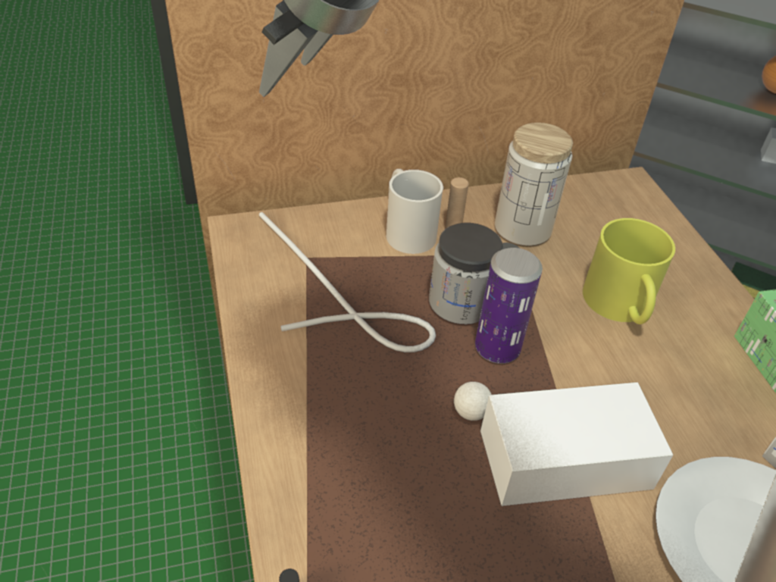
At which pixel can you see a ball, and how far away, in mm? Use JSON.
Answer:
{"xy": [471, 400], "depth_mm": 754}

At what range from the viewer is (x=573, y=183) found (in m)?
1.100

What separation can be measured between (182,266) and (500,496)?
4.840 ft

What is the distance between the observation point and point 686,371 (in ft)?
2.772

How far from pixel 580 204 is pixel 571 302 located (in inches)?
8.19

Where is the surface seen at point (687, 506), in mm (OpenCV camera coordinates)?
(288, 207, 710)

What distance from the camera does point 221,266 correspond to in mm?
932

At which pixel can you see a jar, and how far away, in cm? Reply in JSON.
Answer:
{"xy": [462, 271], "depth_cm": 82.2}

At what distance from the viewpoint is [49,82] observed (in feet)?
8.717

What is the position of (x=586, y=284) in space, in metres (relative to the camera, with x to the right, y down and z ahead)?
(0.245, -0.008, 0.915)

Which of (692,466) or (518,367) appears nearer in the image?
(692,466)

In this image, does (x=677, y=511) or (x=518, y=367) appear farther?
(x=518, y=367)

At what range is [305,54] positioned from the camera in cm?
53.8

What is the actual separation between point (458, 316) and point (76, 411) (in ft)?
3.700

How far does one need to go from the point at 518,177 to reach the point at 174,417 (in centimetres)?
105.7

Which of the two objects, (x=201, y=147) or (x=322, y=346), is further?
(x=201, y=147)

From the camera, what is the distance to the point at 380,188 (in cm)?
110.0

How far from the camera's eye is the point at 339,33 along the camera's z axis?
0.450 m

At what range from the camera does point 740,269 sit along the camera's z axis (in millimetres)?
1794
